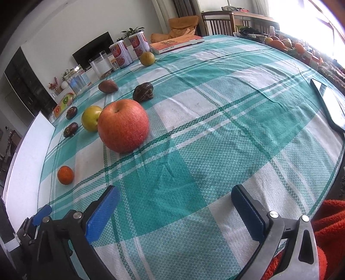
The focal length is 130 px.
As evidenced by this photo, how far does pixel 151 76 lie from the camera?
0.29 meters

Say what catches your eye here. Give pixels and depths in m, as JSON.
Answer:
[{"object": "red apple", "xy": [123, 126], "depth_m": 0.135}, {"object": "orange", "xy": [65, 175], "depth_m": 0.157}, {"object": "green apple", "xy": [92, 118], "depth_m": 0.197}]

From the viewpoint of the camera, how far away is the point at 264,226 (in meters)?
0.05

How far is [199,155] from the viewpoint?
138 mm

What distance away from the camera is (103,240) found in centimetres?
10.5

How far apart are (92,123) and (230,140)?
0.22 metres

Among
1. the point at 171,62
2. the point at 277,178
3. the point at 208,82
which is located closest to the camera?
the point at 277,178

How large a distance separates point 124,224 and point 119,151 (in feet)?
0.28

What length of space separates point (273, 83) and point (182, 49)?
1.164ft

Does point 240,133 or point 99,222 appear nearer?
point 99,222

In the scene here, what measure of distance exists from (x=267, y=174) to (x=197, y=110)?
0.402 ft

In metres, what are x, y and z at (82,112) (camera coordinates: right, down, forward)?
(-0.273, -0.106, 0.313)

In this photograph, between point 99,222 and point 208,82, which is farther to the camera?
point 208,82

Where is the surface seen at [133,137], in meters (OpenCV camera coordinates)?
(-0.047, -0.012, 0.147)

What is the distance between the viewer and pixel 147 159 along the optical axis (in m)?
0.15

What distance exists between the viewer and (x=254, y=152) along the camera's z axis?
0.12 meters

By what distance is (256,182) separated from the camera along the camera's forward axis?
0.343ft

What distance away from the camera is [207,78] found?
0.740 feet
